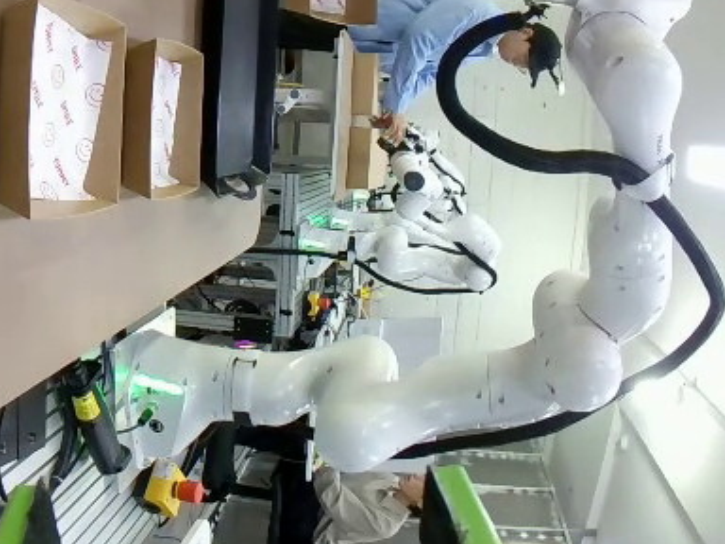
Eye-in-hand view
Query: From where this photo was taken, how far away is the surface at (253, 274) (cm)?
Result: roughly 271.9 cm
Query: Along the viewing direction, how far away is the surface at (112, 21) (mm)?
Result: roughly 473 mm
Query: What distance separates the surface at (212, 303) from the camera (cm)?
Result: roughly 274.9 cm
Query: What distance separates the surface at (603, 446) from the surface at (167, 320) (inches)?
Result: roughly 164.3 in
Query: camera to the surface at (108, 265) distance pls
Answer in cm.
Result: roughly 57.5 cm
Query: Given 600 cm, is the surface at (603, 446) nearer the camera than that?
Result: yes
